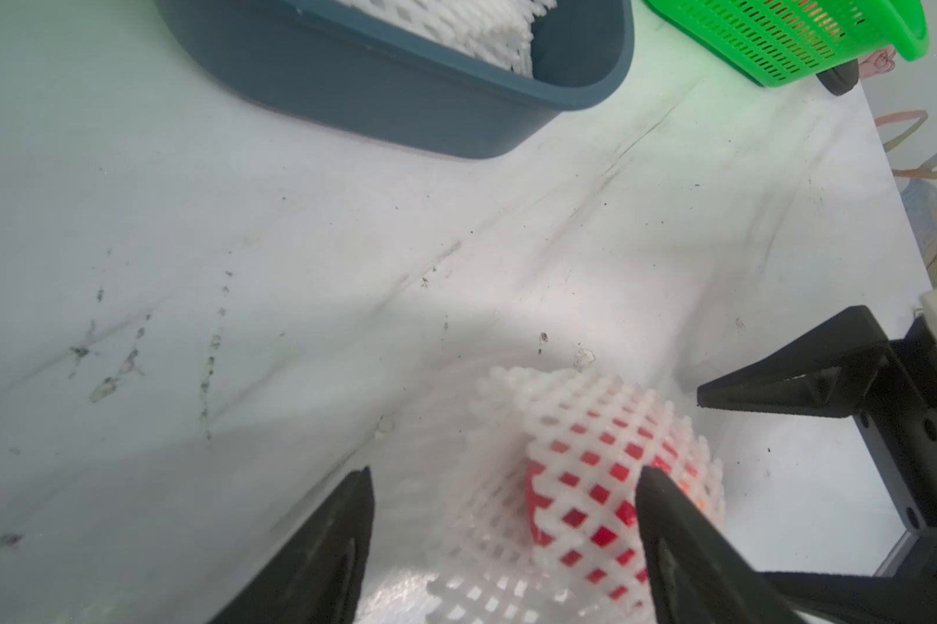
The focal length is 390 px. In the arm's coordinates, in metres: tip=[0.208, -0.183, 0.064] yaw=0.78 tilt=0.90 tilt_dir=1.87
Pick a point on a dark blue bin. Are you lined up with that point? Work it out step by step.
Dark blue bin: pixel (303, 54)
Where the gripper would land, going straight down: (431, 463)
Offset right in the picture ≈ -0.058 m
Offset up in the picture ≈ 0.101 m
Picture right, in the arm's axes = (cos(yaw), sin(yaw)) = (cos(0.78), sin(0.78)) = (0.711, 0.703)
Picture up, in the arm's axes = (-sin(yaw), cos(yaw)) = (-0.703, 0.711)
Move = offset right * picture right + offset up * picture up = -0.058 * (0.711, 0.703) + 0.101 * (-0.703, 0.711) = (-0.112, 0.031) m
Target = tip + move = (0.208, -0.183) + (-0.112, 0.031) = (0.096, -0.152) m
Length of the move = sqrt((-0.112)^2 + 0.031^2) = 0.116 m
Lined up (within 0.02 m)? 0.116 >= 0.02, so no
